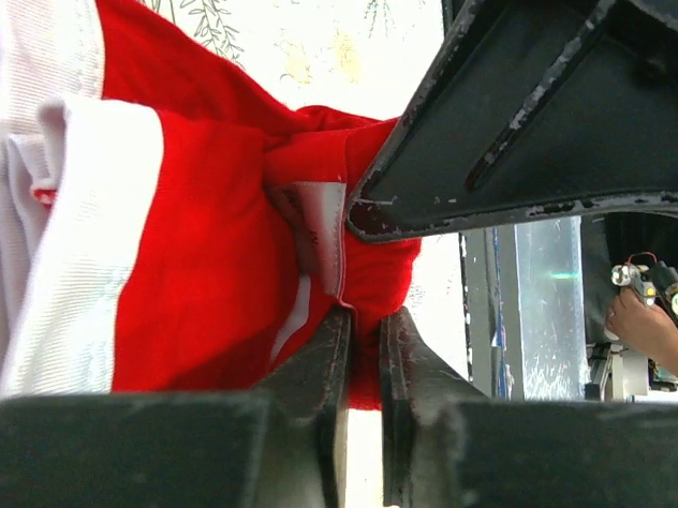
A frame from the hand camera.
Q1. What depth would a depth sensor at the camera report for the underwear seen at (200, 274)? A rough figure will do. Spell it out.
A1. One hundred twenty-one millimetres.

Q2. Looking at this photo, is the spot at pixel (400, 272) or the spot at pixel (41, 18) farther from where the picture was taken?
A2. The spot at pixel (400, 272).

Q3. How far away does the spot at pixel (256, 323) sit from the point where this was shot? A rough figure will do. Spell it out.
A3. One hundred thirty-nine millimetres.

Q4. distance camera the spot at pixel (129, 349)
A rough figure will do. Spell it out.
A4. One hundred seven millimetres.

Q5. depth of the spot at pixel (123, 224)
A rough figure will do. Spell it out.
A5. Ninety-six millimetres.

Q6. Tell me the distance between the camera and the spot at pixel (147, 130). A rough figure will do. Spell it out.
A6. Ninety-eight millimetres.

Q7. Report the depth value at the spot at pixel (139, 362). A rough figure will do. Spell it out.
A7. One hundred nine millimetres.

